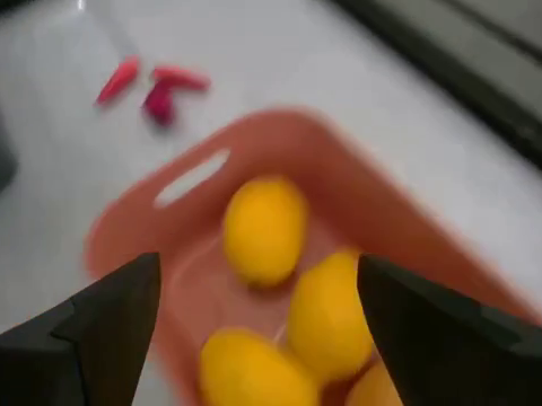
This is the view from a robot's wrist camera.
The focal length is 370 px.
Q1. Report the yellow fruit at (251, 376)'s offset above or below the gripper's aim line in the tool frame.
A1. down 85 mm

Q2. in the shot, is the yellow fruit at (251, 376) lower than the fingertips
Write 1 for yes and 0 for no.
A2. 1

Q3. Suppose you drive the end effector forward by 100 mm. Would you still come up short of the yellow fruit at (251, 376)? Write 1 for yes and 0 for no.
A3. 0

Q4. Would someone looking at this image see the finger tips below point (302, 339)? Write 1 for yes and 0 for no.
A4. 0

